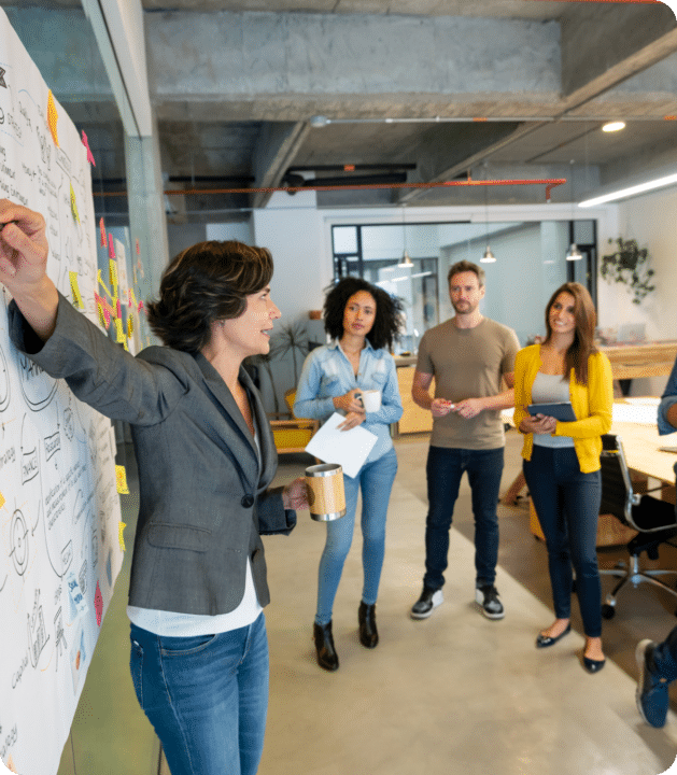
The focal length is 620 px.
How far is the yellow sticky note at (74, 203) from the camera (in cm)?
119.1
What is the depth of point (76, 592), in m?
0.996
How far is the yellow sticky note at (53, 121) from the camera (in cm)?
103.0
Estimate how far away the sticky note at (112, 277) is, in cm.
172.6
